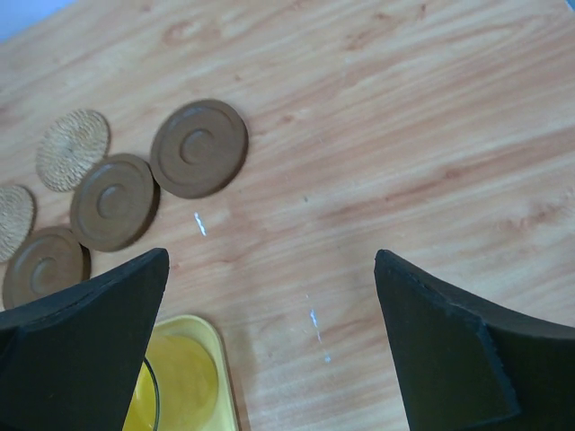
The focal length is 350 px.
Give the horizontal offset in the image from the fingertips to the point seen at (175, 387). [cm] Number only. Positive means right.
-6.6
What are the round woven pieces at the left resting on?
They are resting on a wooden surface.
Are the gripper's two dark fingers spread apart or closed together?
Spread apart
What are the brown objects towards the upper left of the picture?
They are round brown discs with a raised rim and a small circle in the middle, like lids or coasters.
